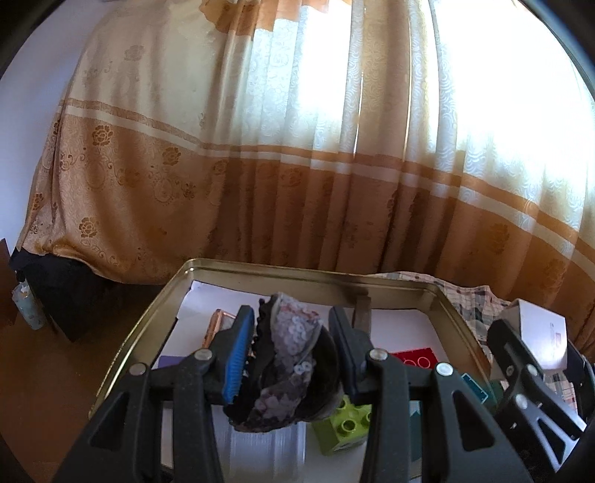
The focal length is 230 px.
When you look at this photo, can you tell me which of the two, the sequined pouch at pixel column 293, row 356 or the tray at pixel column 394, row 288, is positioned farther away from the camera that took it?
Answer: tray
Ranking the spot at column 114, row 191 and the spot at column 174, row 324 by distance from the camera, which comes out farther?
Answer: spot at column 114, row 191
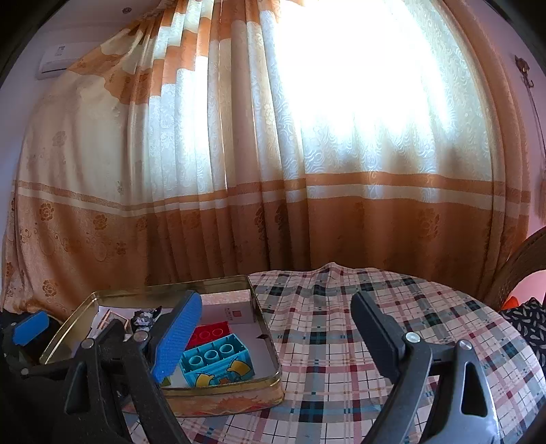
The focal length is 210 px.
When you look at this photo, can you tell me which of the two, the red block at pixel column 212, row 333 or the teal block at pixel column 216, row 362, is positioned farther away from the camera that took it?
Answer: red block
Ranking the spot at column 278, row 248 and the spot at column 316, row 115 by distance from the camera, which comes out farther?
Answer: spot at column 278, row 248
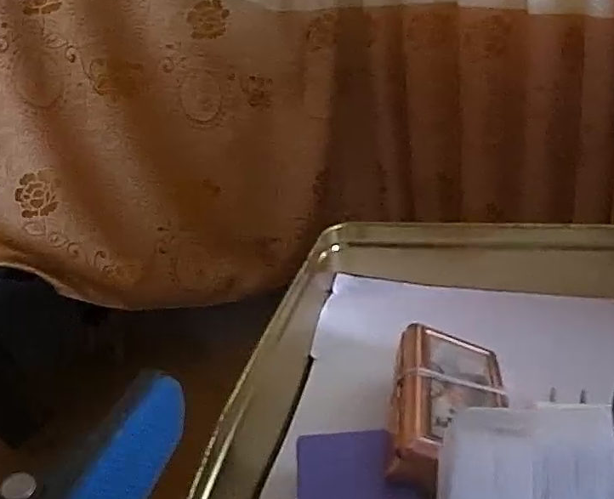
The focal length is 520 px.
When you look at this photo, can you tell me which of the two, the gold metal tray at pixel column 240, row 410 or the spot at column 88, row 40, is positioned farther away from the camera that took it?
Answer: spot at column 88, row 40
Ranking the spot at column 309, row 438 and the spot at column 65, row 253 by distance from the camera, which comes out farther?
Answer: spot at column 65, row 253
